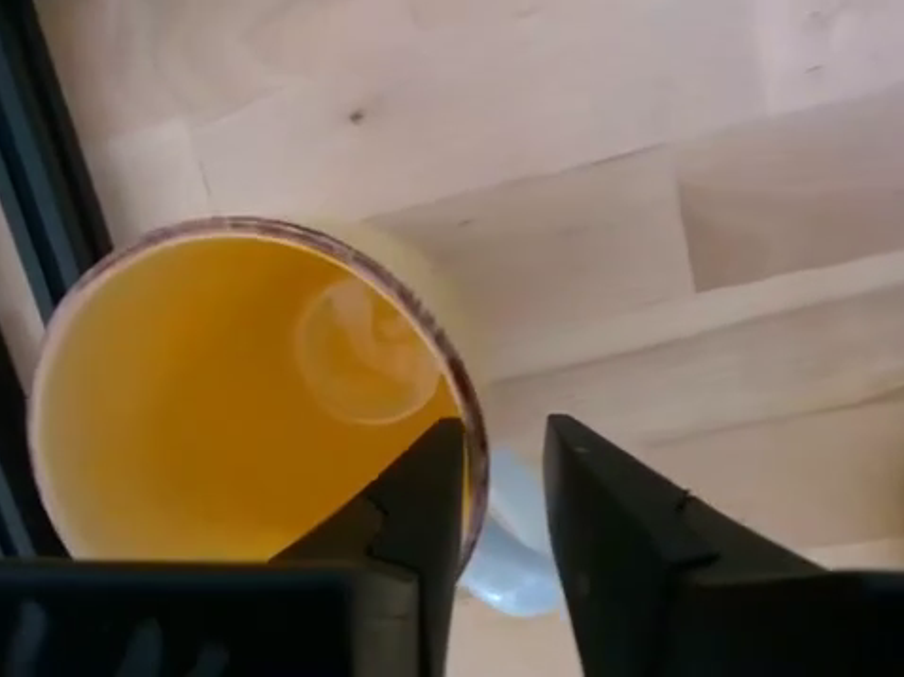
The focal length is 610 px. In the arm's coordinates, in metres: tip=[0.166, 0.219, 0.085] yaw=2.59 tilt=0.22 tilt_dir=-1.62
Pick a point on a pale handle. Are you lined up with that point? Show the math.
Pale handle: at (524, 594)
Spot straight below the gripper: (506, 353)
Error right in the picture ~ 0.005 m
Error up in the picture ~ -0.039 m
Picture right, in the arm's axes = (cos(yaw), sin(yaw)) = (cos(2.59), sin(2.59)) = (-0.852, 0.524)
Picture up, in the arm's axes = (-sin(yaw), cos(yaw)) = (-0.524, -0.852)
Move = error right * picture right + error up * picture up = 0.005 * (-0.852, 0.524) + (-0.039) * (-0.524, -0.852) = (0.016, 0.036) m
Goal = tip + move = (0.166, 0.219) + (0.016, 0.036) = (0.182, 0.255) m
Length of the move = sqrt(0.016**2 + 0.036**2) = 0.039 m
Lined up (within 0.02 m)? 0.039 >= 0.02, so no
